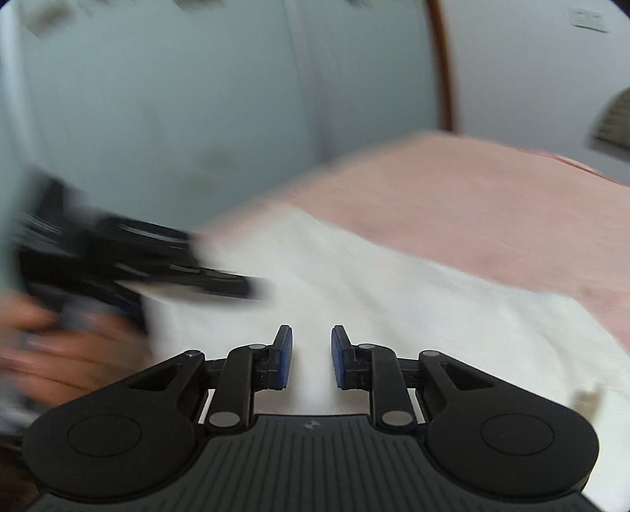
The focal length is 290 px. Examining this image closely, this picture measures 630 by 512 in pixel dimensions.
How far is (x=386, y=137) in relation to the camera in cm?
107.5

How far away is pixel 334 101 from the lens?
2.791 feet

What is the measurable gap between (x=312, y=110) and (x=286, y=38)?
24.7cm

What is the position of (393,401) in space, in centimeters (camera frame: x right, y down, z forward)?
(1.9, 3.3, 6.5)

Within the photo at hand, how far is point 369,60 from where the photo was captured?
0.874 meters

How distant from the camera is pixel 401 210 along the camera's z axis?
14.34 inches

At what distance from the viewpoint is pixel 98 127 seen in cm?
46.5

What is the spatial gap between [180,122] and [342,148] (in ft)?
1.805

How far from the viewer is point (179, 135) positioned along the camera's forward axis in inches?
23.60

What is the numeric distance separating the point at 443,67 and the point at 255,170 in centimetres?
110.7

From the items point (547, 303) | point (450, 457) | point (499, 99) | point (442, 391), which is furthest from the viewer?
point (499, 99)

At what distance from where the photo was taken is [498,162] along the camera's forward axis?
0.442 meters

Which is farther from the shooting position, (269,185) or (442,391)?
(269,185)

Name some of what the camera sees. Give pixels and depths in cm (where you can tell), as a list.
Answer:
- pink bedspread (492, 189): 37.0 cm
- pale sliding wardrobe door (197, 99): 58.6 cm
- pants (394, 307)

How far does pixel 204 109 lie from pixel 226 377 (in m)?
0.718

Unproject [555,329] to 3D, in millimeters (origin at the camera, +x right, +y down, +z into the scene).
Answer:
(172, 45, 155)

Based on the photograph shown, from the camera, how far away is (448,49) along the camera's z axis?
104.2 cm

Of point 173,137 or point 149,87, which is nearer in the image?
point 149,87
